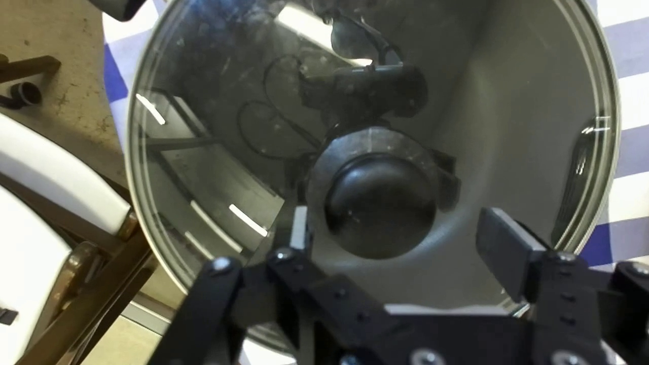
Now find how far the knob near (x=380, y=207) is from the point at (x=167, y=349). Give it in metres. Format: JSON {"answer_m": 0.089}
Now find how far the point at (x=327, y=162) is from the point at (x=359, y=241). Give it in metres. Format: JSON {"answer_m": 0.034}
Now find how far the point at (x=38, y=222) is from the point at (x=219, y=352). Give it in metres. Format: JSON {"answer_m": 0.567}
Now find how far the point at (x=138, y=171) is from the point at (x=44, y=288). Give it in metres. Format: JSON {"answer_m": 0.486}
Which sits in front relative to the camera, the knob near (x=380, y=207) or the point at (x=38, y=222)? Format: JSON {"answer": "knob near (x=380, y=207)"}
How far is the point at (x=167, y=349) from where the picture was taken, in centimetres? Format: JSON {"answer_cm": 8.2}
